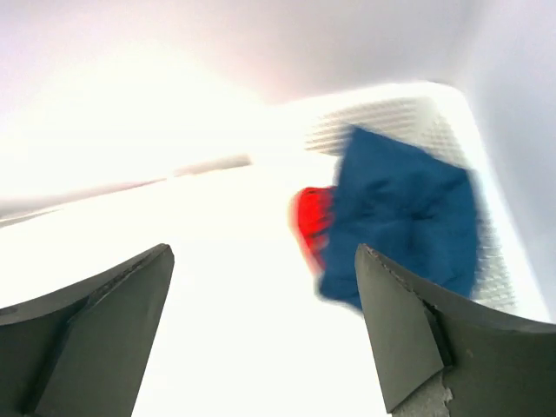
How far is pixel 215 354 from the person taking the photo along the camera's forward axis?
1.543 ft

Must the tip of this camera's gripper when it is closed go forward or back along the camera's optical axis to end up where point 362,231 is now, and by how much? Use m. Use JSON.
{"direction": "forward", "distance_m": 0.232}

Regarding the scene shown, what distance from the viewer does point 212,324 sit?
485mm

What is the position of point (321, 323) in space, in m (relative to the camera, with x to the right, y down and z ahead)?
(0.059, 0.149, 0.462)

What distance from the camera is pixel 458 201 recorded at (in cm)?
38.2

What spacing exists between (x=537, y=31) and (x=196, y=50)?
0.318 meters

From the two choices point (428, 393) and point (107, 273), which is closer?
point (428, 393)

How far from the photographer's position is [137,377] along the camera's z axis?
11.3 cm

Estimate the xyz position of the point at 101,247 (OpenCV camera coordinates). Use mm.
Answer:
(-291, 55, 556)

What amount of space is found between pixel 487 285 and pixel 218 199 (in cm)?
39.1

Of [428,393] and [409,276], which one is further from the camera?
[409,276]

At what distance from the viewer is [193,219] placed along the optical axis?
0.548 meters

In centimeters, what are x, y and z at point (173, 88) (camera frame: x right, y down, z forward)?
(-12.5, -14.9, 40.3)

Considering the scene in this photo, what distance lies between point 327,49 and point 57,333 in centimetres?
39.4

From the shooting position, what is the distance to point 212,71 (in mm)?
389

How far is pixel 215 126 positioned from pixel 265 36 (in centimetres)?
15.7

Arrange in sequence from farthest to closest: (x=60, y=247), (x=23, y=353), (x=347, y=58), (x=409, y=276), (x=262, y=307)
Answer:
(x=60, y=247) → (x=262, y=307) → (x=347, y=58) → (x=409, y=276) → (x=23, y=353)

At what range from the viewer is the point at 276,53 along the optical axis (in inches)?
14.98

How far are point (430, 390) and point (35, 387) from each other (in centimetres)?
8.4

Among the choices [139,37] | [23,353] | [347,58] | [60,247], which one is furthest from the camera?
[60,247]

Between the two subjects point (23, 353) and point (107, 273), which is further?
point (107, 273)

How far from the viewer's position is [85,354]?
82 millimetres

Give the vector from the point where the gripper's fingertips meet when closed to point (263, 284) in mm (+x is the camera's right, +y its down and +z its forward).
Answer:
(-15, 86, 344)

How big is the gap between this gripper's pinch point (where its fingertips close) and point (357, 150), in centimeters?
27.6

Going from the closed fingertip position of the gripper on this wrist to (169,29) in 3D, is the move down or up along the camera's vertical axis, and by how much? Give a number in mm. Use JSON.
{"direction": "up", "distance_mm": 198}

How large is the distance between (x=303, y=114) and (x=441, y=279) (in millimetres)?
267

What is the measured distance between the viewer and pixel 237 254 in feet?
1.691
